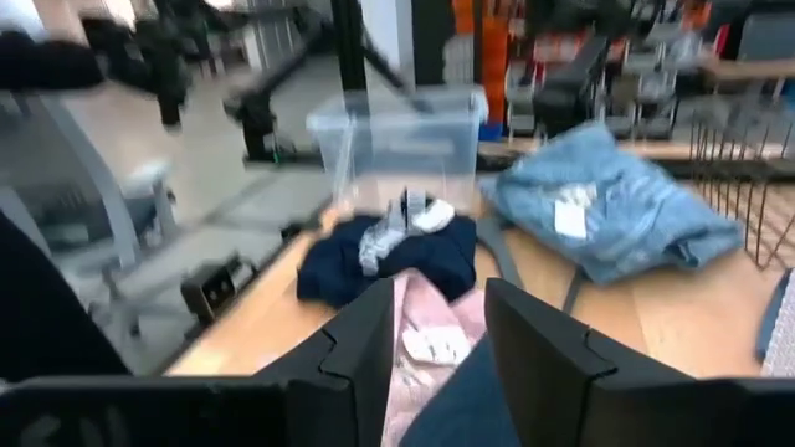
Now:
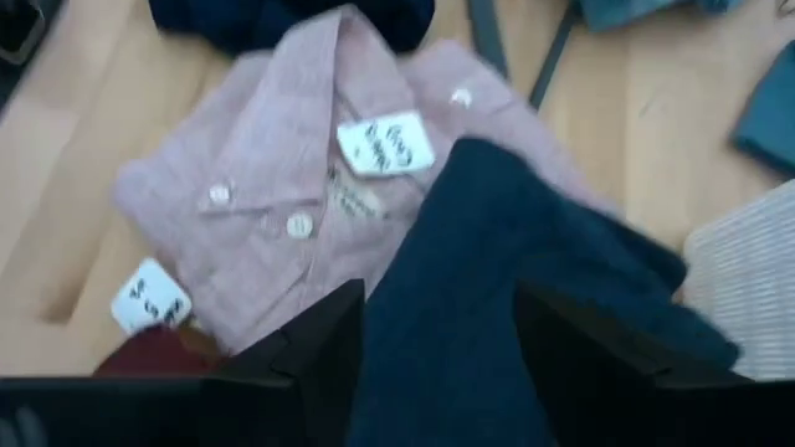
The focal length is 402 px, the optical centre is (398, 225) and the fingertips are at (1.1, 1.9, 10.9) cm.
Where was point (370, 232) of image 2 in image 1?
[423, 396]
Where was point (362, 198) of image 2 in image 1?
[418, 376]
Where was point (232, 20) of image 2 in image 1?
[343, 292]
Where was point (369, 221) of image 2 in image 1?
[423, 390]
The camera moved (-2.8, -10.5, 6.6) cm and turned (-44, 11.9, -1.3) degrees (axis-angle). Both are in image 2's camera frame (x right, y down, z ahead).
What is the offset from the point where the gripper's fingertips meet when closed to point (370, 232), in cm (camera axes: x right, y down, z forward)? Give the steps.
Same point in image 1: (423, 396)
Lens distortion: small
Without the rotation = (423, 396) rotated by (44, -11.9, 1.3) degrees = (335, 69)
Shift in y = 69 − 232 = -163 px
Pixels from centre = 69 − 225 = -156 px
Depth = (focal length × move down − pixels from centre × move ahead) / shift = (402 × (-10.5) − (-156) × 6.6) / (-163) = (-4221 − (-1029.6)) / (-163) = -3191.4 / (-163) = 19.6 cm
Right of the camera = (x − centre x) × depth / focal length = (370 − 398) × 19.6 / 402 = -1.4 cm
Down from the camera = (y − centre y) × depth / focal length = (232 − 225) × 19.6 / 402 = 0.3 cm
Offset = (right, down, depth) − fingertips = (-1.4, 0.3, 19.6) − (1.1, 1.9, 10.9) = (-2.5, -1.6, 8.7) cm
Would the fingertips close on that exact spot? no
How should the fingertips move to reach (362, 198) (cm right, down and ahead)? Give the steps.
Same point in image 1: (418, 376)
Lens distortion: small
Without the rotation = (418, 376) rotated by (44, -11.9, 1.3) degrees = (329, 49)
Shift in y = 49 − 198 = -149 px
Pixels from centre = 49 − 225 = -176 px
Depth = (focal length × move down − pixels from centre × move ahead) / shift = (402 × (-10.5) − (-176) × 6.6) / (-149) = (-4221 − (-1161.6)) / (-149) = -3059.4 / (-149) = 20.5 cm
Right of the camera = (x − centre x) × depth / focal length = (362 − 398) × 20.5 / 402 = -1.8 cm
Down from the camera = (y − centre y) × depth / focal length = (198 − 225) × 20.5 / 402 = -1.4 cm
Offset = (right, down, depth) − fingertips = (-1.8, -1.4, 20.5) − (1.1, 1.9, 10.9) = (-2.9, -3.3, 9.6) cm
Would the fingertips close on that exact spot? no
